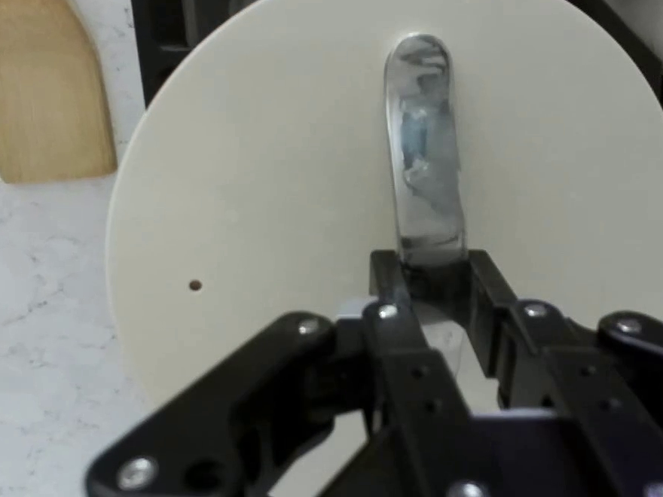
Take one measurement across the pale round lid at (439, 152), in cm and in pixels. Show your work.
Physical size ≈ 17.5 cm
Edges: (110, 208), (662, 115)
Size in pixels = √((662 − 110)² + (208 − 115)²) = 560 px
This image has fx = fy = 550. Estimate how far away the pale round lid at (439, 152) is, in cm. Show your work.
Depth = focal length × physical size / size in pixels = 550 × 17.5 / 560 = 17.2 cm
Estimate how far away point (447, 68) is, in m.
0.161
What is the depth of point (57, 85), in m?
0.281
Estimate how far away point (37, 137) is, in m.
0.288
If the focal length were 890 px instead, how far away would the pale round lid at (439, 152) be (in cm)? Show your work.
Depth = focal length × physical size / size in pixels = 890 × 17.5 / 560 = 27.8 cm
